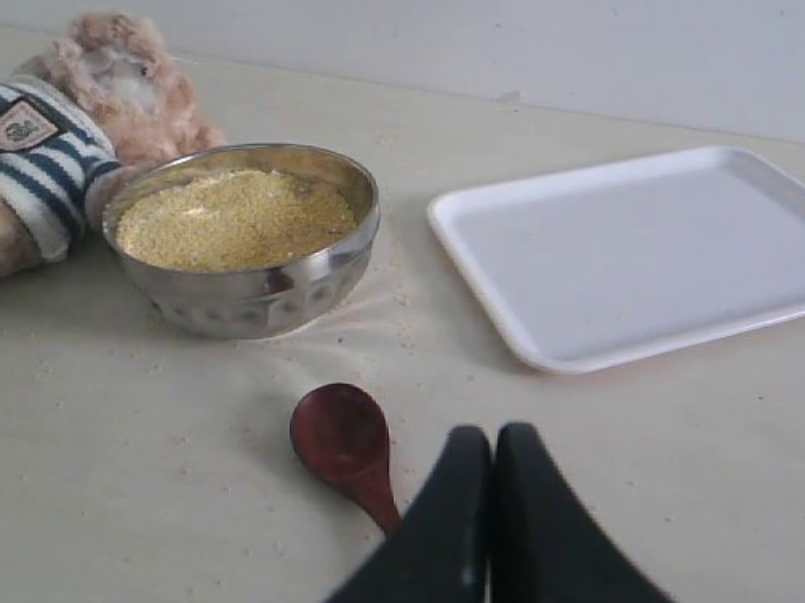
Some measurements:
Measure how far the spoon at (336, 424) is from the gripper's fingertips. The gap is 25.4 cm.
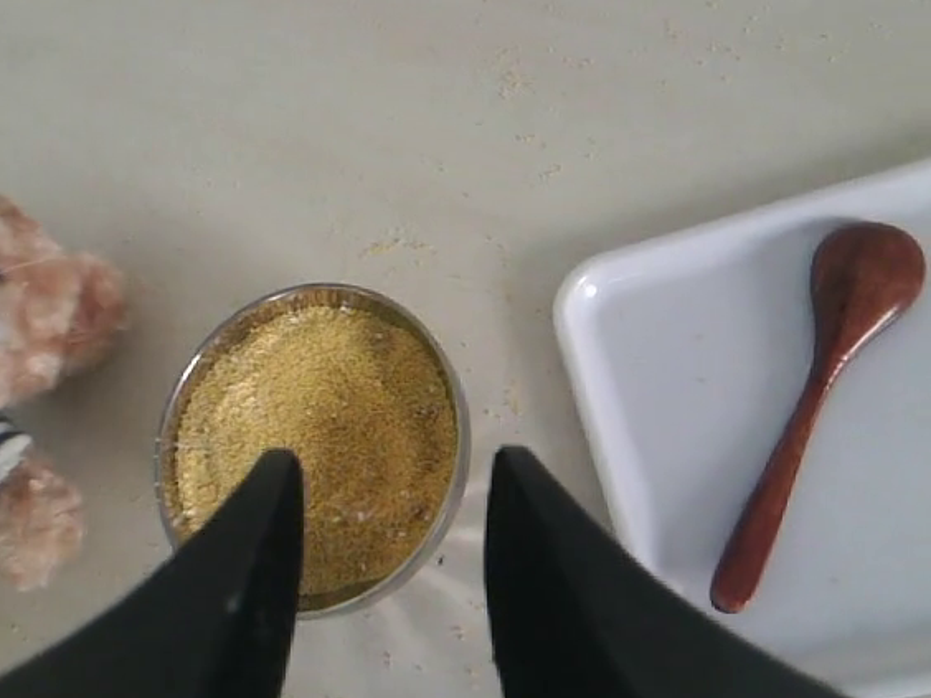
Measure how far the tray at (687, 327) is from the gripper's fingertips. The gap is 28.1 cm.
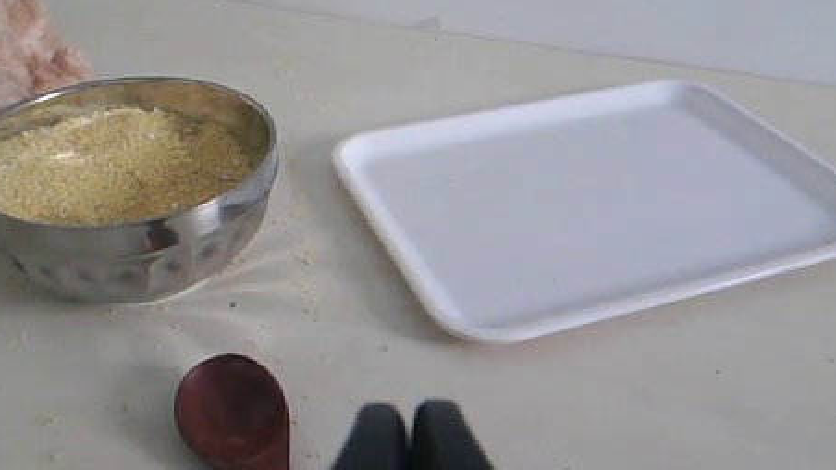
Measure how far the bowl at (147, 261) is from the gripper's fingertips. The gap is 27.7 cm.
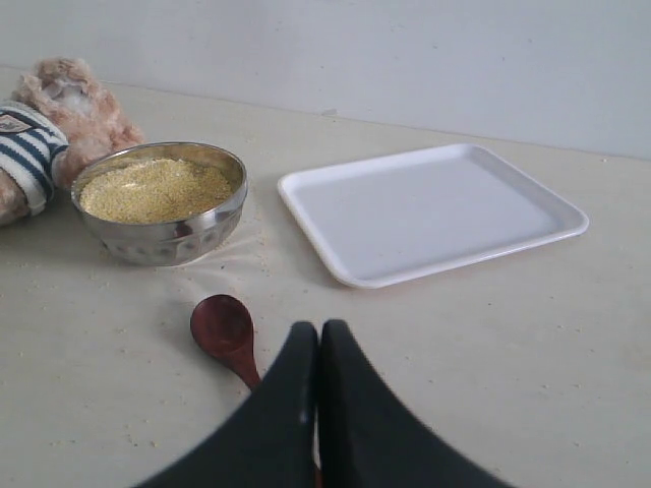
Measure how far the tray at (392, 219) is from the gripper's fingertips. The gap is 37.2 cm.
